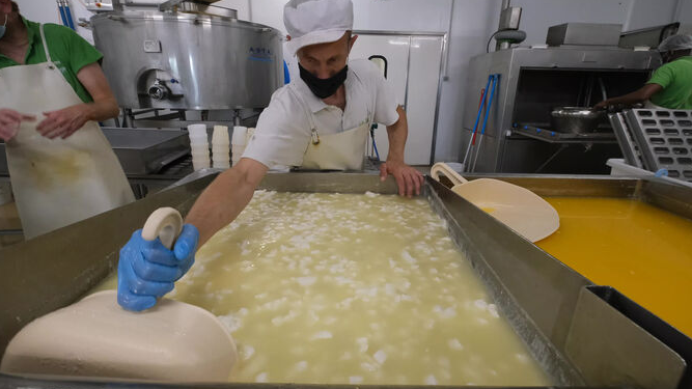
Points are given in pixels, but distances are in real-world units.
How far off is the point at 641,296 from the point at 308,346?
2.85ft

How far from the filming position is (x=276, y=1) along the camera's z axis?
451cm

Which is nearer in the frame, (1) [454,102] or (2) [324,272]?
(2) [324,272]

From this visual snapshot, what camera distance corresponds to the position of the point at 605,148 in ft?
12.5

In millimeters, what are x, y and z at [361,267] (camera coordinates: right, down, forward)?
(47, 220, 1002)

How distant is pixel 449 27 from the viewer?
15.8ft

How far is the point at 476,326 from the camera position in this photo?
769mm

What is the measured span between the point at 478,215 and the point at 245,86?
2.56 meters

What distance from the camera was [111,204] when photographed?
197 centimetres

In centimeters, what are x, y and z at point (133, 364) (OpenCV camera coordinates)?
(-34, 28, 54)

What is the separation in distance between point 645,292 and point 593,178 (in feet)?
2.69

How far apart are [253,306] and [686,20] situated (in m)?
6.70

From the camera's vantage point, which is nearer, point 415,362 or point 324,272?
point 415,362

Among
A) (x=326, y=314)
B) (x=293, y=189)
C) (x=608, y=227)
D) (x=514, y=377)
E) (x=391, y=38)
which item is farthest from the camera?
(x=391, y=38)

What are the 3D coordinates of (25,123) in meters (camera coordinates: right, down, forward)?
(-1.66, -0.37, 1.70)

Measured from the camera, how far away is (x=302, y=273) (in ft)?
3.17

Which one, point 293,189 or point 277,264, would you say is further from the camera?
point 293,189

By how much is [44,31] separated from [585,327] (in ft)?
8.09

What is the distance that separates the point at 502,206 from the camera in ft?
4.49

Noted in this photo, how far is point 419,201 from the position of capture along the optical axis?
60.4 inches

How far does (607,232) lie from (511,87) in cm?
294

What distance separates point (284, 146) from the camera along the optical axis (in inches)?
56.8

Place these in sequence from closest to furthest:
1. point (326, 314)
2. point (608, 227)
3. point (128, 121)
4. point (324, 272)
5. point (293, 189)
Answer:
point (326, 314), point (324, 272), point (608, 227), point (293, 189), point (128, 121)
